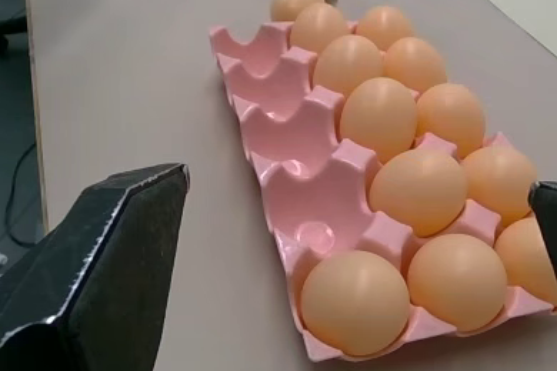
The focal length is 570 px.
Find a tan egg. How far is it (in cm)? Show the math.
Pixel: (354, 304)
Edges: (308, 278), (405, 326)
Size in pixels = √((405 − 308)² + (326 − 278)²) = 108 px
Physical size ≈ 3.9 cm
Distance from the camera = focal length × physical size ÷ size in pixels = 570 × 3.9 ÷ 108 = 20.6 cm
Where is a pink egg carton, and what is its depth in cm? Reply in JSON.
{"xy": [313, 176], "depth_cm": 26.0}
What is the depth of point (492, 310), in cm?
21.0
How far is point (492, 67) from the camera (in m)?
0.417
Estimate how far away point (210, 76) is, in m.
0.357
